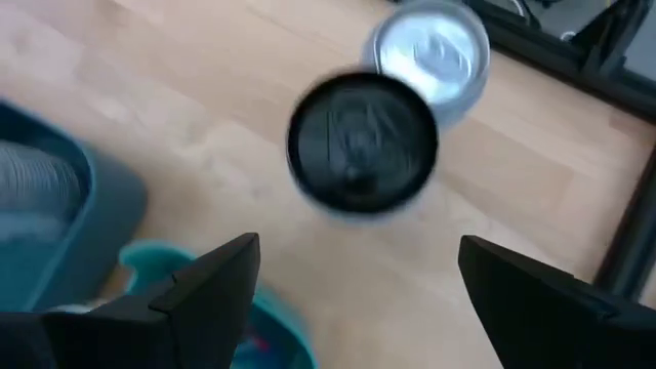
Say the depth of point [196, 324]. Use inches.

2.6 in

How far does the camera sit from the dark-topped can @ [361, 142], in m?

0.119 m

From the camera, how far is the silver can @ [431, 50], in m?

0.155 m

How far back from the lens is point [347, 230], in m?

0.266 m

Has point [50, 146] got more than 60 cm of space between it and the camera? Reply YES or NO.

NO

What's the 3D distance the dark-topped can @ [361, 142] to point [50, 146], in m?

0.264 m

